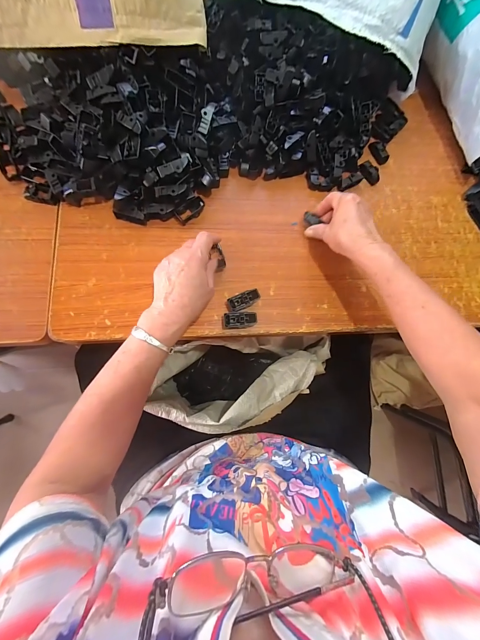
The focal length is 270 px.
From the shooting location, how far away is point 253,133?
445 millimetres

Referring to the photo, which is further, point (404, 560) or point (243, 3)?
point (243, 3)

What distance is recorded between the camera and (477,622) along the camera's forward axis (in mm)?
152

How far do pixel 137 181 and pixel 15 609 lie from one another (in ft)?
1.542

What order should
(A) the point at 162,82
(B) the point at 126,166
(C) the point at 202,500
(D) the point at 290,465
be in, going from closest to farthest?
(C) the point at 202,500, (D) the point at 290,465, (B) the point at 126,166, (A) the point at 162,82

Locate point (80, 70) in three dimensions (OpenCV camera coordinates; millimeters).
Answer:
(-265, -415, 452)

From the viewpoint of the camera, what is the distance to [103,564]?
209 mm

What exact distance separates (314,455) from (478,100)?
633 mm

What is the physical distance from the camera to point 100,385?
0.311 meters

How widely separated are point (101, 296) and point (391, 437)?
3.408 feet

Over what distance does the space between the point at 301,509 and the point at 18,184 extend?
59.1cm

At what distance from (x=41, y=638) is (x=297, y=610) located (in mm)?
155

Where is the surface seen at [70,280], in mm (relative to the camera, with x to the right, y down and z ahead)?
(-255, -59, 410)

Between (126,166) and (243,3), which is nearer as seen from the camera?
(126,166)

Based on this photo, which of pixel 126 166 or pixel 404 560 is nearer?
pixel 404 560

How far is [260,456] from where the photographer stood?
1.168 ft

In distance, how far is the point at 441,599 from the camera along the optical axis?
0.552ft

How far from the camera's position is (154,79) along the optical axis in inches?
17.68

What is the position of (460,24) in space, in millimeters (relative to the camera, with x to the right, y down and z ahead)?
(375, -503, 463)

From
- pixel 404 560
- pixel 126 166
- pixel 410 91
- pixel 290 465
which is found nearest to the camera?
pixel 404 560

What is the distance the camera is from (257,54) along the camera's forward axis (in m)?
0.463

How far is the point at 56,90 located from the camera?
452mm

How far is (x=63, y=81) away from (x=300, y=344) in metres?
0.638
